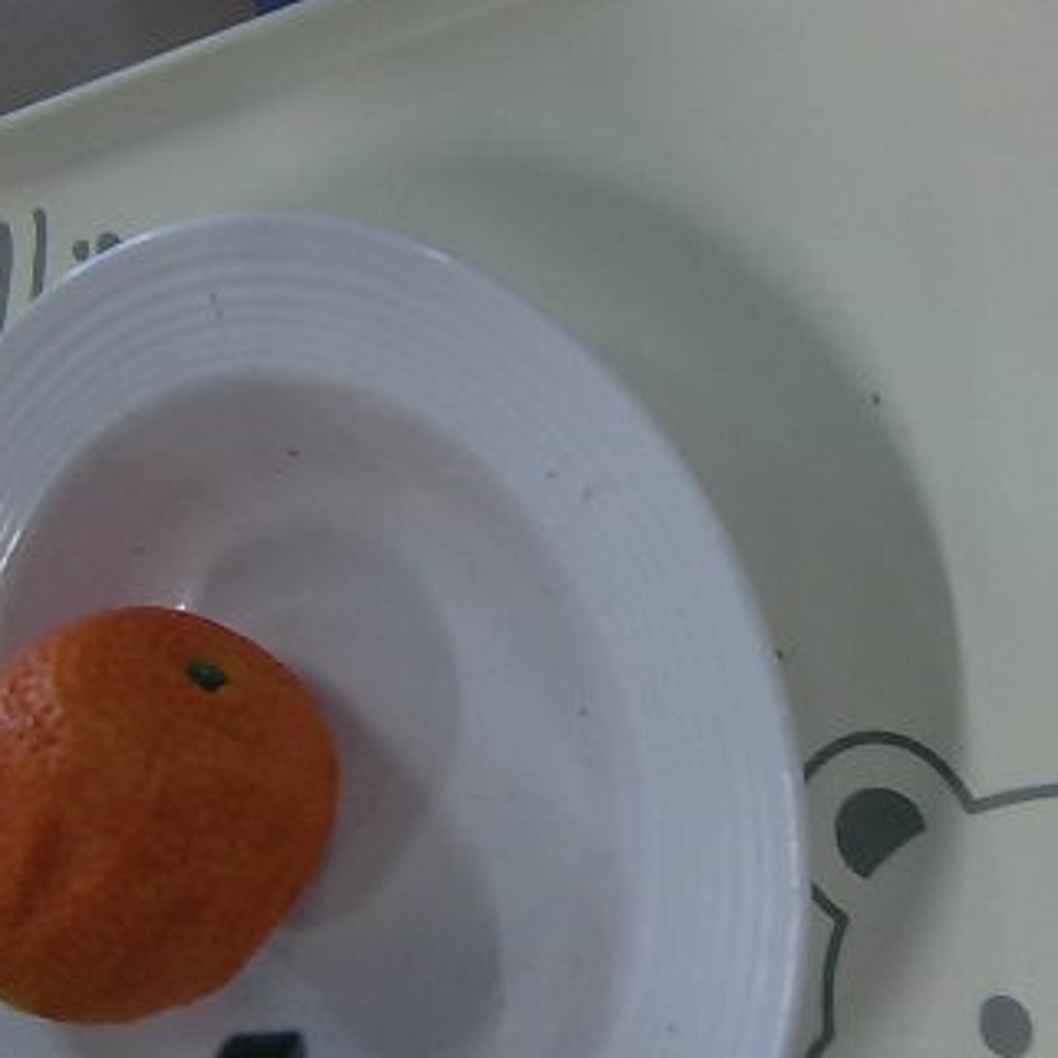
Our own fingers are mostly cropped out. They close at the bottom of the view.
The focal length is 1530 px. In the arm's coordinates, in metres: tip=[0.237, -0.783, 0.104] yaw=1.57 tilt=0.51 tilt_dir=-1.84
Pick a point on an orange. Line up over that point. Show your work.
Orange: pixel (130, 809)
Spot straight below the gripper: (1030, 862)
Offset right in the picture ~ -0.141 m
Offset up in the picture ~ 0.009 m
Picture right, in the arm's axes = (cos(yaw), sin(yaw)) = (cos(1.57), sin(1.57)) = (0.001, 1.000)
Picture up, in the arm's axes = (-sin(yaw), cos(yaw)) = (-1.000, 0.001)
Move = offset right * picture right + offset up * picture up = -0.141 * (0.001, 1.000) + 0.009 * (-1.000, 0.001) = (-0.009, -0.141) m
Goal = tip + move = (0.237, -0.783) + (-0.009, -0.141) = (0.228, -0.924) m
Distance to move = sqrt((-0.009)**2 + (-0.141)**2) = 0.141 m
Lined up before moving (within 0.02 m)? 0.141 >= 0.02, so no
